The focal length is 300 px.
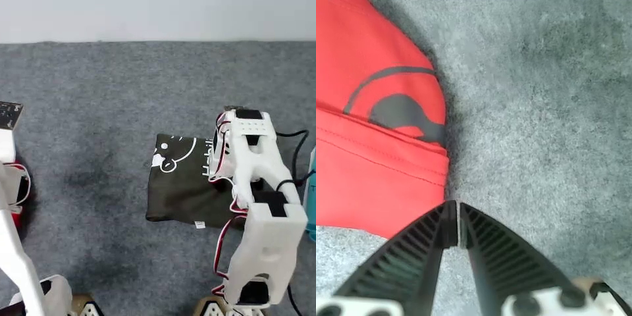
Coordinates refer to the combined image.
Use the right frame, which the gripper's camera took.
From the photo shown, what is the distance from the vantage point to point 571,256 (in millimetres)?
244

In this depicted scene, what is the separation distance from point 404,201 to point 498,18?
5.59 inches

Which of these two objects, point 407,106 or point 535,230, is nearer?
point 407,106

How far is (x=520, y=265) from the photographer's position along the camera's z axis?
8.9 centimetres

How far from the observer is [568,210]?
0.777 ft

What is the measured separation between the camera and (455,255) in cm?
25.4

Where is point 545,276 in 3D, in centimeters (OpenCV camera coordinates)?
(2.0, 3.3, 8.3)

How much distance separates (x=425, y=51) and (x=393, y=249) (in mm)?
165

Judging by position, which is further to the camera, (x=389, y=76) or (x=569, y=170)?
(x=569, y=170)

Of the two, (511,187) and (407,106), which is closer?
(407,106)

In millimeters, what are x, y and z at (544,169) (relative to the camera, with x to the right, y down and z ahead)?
(55, 9, 231)

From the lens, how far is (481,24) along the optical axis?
21.3cm

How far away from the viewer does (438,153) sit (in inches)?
7.43

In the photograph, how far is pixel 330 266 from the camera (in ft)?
0.874

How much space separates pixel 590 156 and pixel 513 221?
0.259 feet

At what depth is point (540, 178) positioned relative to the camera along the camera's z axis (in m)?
0.233

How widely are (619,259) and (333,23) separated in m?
0.267

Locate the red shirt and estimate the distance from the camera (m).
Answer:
[350, 132], 0.181 m
